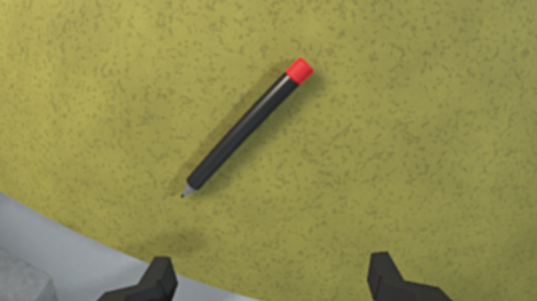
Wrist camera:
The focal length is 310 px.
Q1. What planar nudge makes the fingers point straight at the marker, in m? No need to be exact. Answer in a sentence.
A1. You point straight at the marker after moving 0.01 metres to the left and 0.06 metres up.

Q2. quick check: the point at (64, 43) left or right of the tool tip
Answer in a sentence.
A2. Measured against the claw, the point at (64, 43) lies left.

Q3. tcp to the marker along the approach axis, how far
Report lengths in m. No need to be exact. Answer in a sentence.
A3. In the gripper's forward direction, the gap from the tips to the marker measures 0.06 metres.

